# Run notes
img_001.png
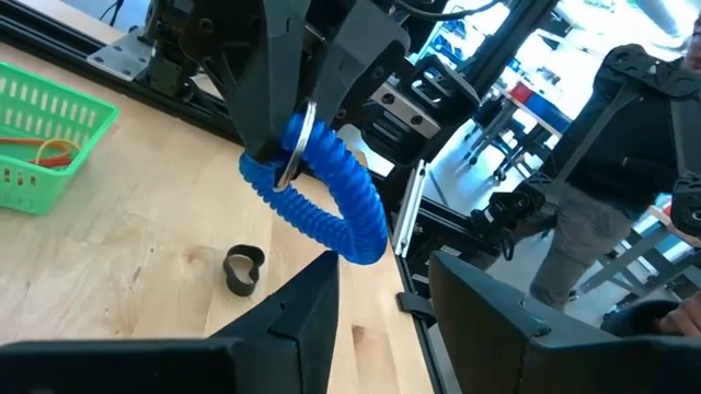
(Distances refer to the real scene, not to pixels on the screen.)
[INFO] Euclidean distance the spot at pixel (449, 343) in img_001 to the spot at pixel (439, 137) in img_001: 4.7 inches.
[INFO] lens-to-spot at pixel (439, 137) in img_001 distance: 7.3 inches.
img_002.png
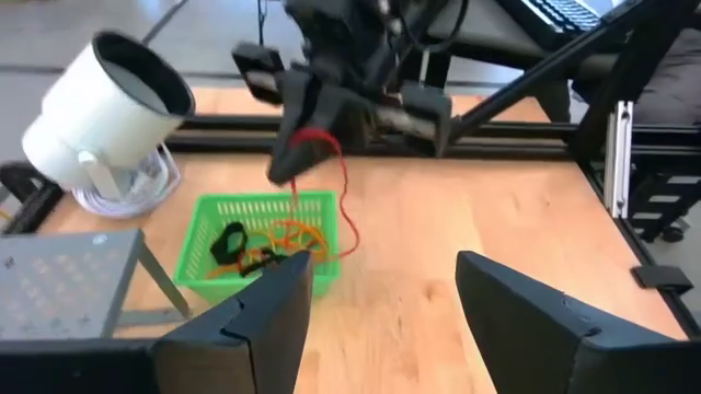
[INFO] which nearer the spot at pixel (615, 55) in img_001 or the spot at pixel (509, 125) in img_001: The spot at pixel (615, 55) in img_001.
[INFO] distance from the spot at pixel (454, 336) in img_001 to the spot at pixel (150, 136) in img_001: 16.8 inches.
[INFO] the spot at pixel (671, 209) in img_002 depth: 23.3 inches.
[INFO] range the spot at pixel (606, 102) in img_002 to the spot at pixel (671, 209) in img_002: 11.1 inches.
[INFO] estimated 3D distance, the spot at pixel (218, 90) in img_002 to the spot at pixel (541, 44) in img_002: 23.0 inches.
